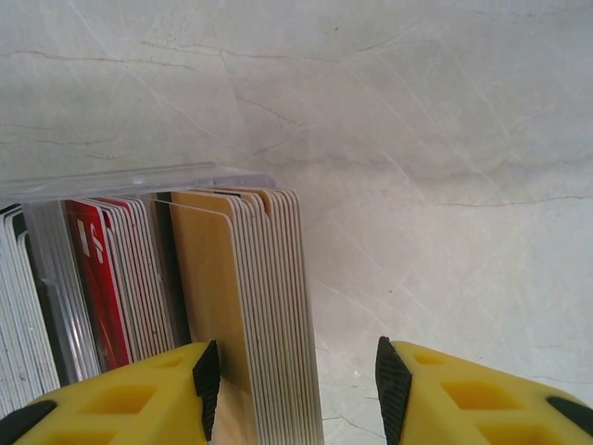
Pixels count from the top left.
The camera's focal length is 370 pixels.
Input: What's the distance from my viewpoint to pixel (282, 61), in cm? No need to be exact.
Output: The camera is 14 centimetres from pixel (282, 61).
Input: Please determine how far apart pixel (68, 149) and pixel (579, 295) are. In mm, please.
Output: Approximately 232 millimetres.
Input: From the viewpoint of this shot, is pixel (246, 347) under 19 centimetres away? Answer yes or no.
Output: yes
